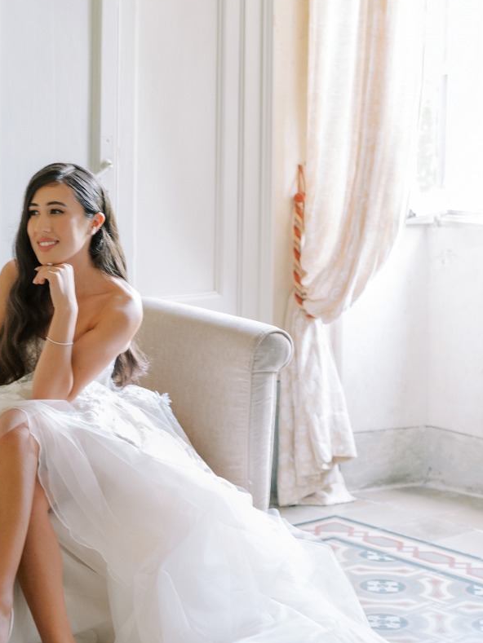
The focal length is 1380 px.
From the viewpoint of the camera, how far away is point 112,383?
3.27 m

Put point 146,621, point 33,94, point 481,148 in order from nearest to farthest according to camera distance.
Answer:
point 146,621 → point 33,94 → point 481,148

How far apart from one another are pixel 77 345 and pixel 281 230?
1.63m

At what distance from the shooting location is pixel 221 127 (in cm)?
438

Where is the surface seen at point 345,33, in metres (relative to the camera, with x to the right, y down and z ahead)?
(0.33, -0.93, 4.41)

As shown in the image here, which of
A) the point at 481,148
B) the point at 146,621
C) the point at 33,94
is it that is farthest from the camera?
the point at 481,148

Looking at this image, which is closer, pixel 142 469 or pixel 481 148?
pixel 142 469

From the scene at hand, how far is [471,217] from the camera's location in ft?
15.8

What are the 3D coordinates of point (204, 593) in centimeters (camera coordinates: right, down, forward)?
(-8, 55, 284)

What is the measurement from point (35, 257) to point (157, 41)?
1262 millimetres

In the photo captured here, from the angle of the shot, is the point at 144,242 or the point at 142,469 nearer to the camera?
the point at 142,469

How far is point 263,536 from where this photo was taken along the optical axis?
2.98 m

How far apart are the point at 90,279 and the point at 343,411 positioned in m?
1.60

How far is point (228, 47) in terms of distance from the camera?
4.35 metres

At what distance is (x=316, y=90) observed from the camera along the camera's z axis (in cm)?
445

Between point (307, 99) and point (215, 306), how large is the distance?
75 centimetres

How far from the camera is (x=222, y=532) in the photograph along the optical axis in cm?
290

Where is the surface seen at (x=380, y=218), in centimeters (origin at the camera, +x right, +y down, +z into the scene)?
(44, -33, 443)

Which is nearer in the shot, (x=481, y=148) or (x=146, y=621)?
(x=146, y=621)

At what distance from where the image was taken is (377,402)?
4854mm

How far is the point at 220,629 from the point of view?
2.82 meters

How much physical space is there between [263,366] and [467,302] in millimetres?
1680

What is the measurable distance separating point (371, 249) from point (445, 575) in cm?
109
